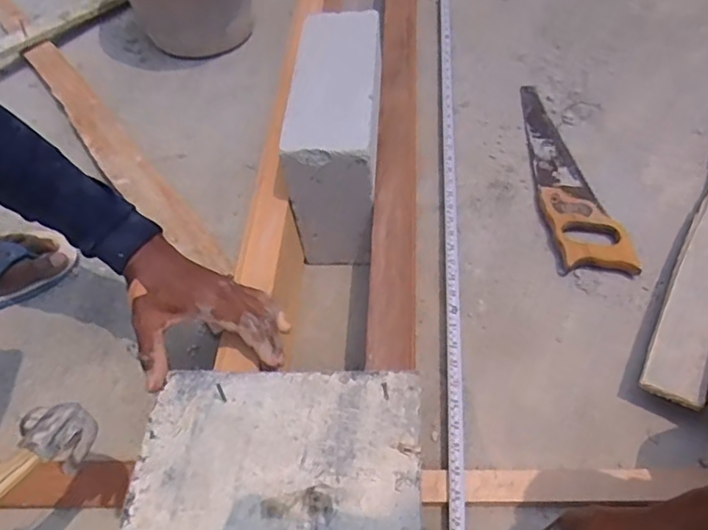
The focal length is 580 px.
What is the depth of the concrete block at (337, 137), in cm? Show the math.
Edges: (337, 12), (322, 264)
True size ≈ 33.8 cm
Size in pixels = √((337 − 322)² + (264 − 12)²) = 252 px
Depth = focal length × true size / size in pixels = 580 × 33.8 / 252 = 77.8 cm
